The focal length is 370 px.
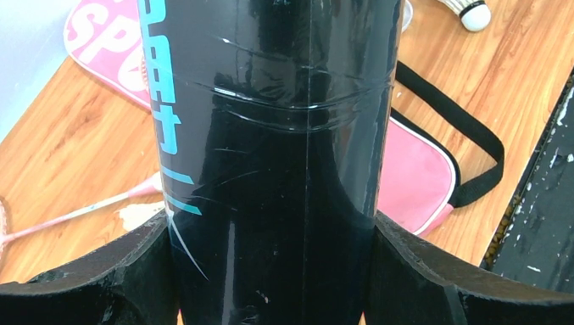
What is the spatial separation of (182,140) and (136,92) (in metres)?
0.482

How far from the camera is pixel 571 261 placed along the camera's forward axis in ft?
0.969

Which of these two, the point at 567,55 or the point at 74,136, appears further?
the point at 74,136

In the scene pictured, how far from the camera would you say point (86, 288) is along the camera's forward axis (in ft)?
0.201

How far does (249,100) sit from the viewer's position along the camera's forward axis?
0.076 m

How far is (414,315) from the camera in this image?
8.3 centimetres

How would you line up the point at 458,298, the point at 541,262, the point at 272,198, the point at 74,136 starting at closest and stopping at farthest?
the point at 458,298 < the point at 272,198 < the point at 541,262 < the point at 74,136

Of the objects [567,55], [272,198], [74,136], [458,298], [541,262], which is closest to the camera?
[458,298]

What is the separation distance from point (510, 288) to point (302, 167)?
1.81 inches

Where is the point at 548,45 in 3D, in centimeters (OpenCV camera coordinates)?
(26.2, -11.7, 37.0)

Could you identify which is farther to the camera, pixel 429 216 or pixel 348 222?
pixel 429 216

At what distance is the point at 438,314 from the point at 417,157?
29.7cm

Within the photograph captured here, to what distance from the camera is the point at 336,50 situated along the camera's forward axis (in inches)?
2.91

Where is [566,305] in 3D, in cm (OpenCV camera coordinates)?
(3.3, 1.7, 4.4)

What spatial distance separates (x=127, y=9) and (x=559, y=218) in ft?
2.124

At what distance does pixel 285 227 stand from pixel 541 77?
381mm

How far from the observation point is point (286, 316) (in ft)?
0.317

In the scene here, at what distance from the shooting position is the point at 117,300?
0.071 meters

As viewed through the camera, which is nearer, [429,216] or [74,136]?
[429,216]

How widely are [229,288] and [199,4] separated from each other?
0.068 metres

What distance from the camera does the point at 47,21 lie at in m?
0.616

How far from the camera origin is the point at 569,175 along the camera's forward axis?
320mm

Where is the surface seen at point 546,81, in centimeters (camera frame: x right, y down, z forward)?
(25.0, -7.9, 35.6)
